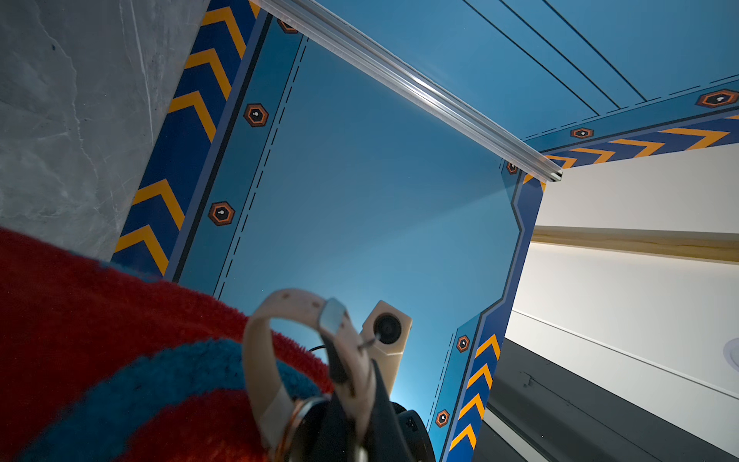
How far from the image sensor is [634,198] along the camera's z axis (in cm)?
132.7

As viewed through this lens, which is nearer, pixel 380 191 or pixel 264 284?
pixel 264 284

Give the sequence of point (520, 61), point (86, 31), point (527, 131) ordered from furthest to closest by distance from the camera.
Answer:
point (527, 131) > point (520, 61) > point (86, 31)

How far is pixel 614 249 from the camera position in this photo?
4.614ft

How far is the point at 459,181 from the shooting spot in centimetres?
69.6

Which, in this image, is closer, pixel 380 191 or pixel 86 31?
pixel 86 31

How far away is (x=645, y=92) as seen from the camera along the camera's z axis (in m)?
0.462

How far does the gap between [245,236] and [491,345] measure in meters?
0.728

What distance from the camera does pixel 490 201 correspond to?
0.735 m

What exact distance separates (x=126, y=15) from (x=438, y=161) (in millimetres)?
599

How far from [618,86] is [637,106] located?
0.227ft

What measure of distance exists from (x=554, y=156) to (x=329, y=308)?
886 millimetres

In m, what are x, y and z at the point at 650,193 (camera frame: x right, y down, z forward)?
(1.421, -0.156, 1.272)

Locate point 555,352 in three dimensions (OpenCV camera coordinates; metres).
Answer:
(1.263, 0.764, 1.683)

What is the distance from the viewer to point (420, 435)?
0.238 metres

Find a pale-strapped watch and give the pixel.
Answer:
(298, 301)

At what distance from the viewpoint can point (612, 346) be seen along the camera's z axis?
140.6 centimetres

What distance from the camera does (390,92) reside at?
2.029 ft
